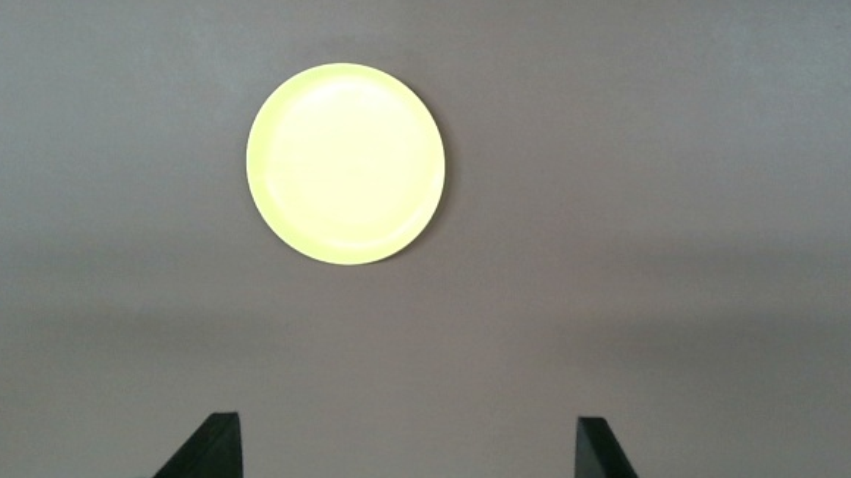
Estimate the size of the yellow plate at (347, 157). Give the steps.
Physical size ≈ 18.5 cm
Edge pixels: (345, 63), (345, 263)
Apparent size = 263 − 63 = 200 px
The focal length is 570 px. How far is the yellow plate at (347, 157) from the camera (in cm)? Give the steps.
Depth = focal length × physical size ÷ apparent size = 570 × 18.5 ÷ 200 = 52.7 cm
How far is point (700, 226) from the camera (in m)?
0.526
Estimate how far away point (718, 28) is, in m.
0.502
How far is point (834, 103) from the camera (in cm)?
50.4
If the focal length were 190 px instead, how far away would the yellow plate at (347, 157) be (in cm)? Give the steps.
Depth = focal length × physical size ÷ apparent size = 190 × 18.5 ÷ 200 = 17.6 cm
